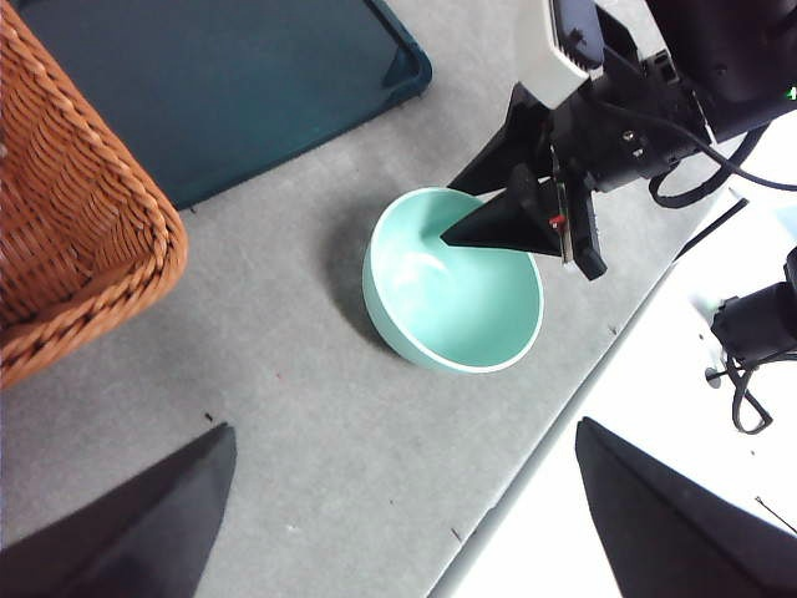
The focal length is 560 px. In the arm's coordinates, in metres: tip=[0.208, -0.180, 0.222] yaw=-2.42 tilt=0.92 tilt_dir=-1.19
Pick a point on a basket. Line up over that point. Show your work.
Basket: at (64, 224)
Going straight down, the gripper lands at: (253, 531)
Gap right in the image ≈ -0.115 m
Gap up in the image ≈ 0.136 m
Image right, in the arm's axes = (cos(yaw), sin(yaw)) = (cos(-2.42), sin(-2.42)) = (-0.751, -0.661)
Image up, in the arm's axes = (-sin(yaw), cos(yaw)) = (0.661, -0.751)
Move = gap right × image right + gap up × image up = -0.115 × (-0.751, -0.661) + 0.136 × (0.661, -0.751) = (0.176, -0.026) m
New position = tip + move = (0.208, -0.180) + (0.176, -0.026) = (0.384, -0.206) m
Length of the move = √(0.176² + (-0.026)²) = 0.178 m
Lined up before the move (within 0.02 m)? 0.178 ≥ 0.02, so no
